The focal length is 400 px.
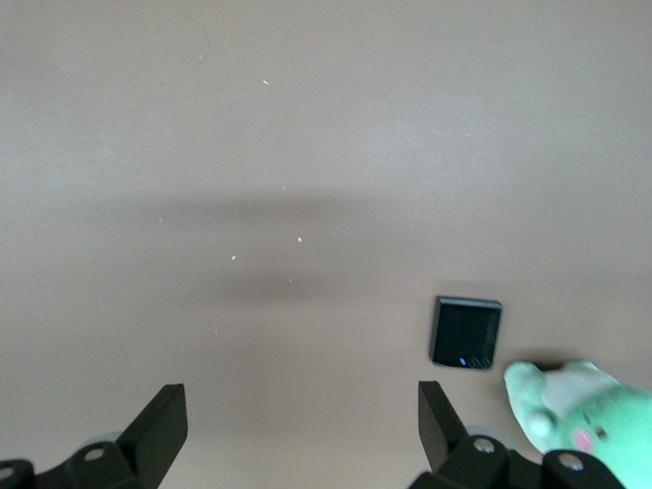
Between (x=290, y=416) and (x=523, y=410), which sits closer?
(x=523, y=410)

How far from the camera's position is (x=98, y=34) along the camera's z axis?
436 millimetres

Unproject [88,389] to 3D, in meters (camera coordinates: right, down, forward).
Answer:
(-0.320, 0.191, 0.519)

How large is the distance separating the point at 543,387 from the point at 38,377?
0.624 meters

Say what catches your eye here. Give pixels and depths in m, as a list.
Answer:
- toy (591, 414): 0.328 m
- phone (466, 332): 0.453 m

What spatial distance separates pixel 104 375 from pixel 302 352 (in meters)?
0.266

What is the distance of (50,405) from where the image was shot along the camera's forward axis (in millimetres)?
529

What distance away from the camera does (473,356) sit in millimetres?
457

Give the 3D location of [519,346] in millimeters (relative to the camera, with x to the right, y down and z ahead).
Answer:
(224, 118, 460)

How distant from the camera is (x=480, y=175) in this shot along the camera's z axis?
43.0 centimetres

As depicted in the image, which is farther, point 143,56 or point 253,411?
point 253,411

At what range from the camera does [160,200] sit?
1.524 feet

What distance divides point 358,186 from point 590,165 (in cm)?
24.9

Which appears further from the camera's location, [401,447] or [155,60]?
[401,447]

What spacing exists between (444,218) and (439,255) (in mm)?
42

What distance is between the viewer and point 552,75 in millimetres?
406

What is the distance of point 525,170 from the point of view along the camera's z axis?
0.424 metres

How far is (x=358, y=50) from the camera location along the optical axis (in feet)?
1.369
